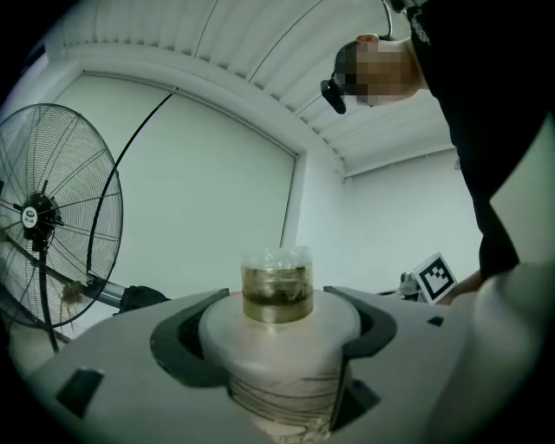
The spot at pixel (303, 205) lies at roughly five feet from the camera.
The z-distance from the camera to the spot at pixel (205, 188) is four feet.
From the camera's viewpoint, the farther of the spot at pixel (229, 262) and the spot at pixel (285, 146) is the spot at pixel (285, 146).
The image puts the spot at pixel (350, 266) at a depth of six feet.
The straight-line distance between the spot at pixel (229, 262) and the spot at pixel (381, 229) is seven feet.
